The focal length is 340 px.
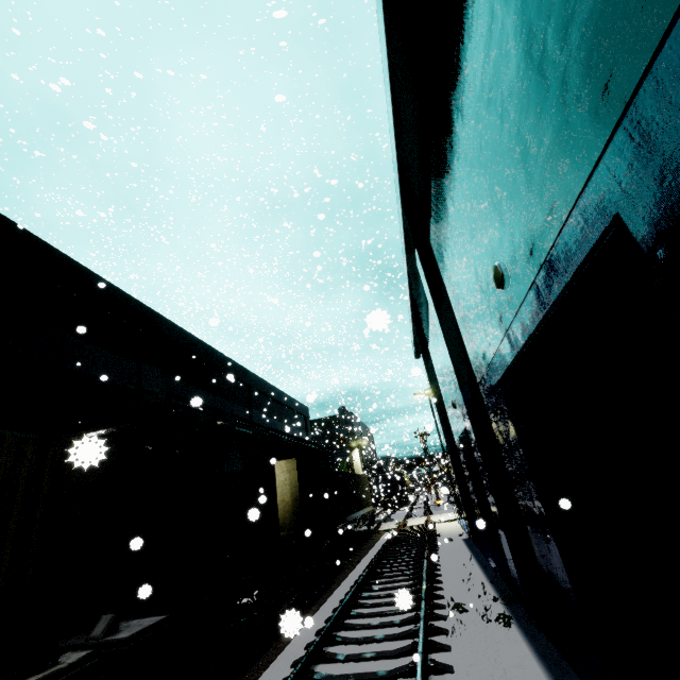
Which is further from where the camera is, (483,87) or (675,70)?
(483,87)

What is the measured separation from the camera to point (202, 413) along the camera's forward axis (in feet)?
24.3

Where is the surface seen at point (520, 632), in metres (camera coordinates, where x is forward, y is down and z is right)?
(6.60, 5.68, 3.49)

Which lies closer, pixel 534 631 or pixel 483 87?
pixel 483 87

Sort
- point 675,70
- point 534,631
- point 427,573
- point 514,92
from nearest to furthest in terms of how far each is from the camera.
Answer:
point 675,70
point 514,92
point 534,631
point 427,573

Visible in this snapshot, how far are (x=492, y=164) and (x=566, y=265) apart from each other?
7.09 feet

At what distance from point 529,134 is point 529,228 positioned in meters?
1.05

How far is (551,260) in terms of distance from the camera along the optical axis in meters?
3.90

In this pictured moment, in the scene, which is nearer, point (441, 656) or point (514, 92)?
point (514, 92)

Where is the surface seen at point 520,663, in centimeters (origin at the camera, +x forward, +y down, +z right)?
(557, 530, 295)

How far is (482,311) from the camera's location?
7.16 metres

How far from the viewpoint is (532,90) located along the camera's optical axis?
3.48 metres

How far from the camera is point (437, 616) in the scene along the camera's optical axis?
7.44m

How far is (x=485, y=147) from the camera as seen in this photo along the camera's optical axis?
16.4ft

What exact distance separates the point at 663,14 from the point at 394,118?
6.10 m

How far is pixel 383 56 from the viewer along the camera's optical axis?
263 inches

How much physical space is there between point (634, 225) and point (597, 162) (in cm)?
66

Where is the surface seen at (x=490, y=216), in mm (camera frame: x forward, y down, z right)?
(5457, -1987, 2413)

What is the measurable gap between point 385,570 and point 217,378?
39.1ft

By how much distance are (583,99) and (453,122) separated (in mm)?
3899

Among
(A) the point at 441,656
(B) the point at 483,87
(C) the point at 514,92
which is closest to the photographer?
(C) the point at 514,92

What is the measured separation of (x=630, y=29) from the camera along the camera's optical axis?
2.23 meters

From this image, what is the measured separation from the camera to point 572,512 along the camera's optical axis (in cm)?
589
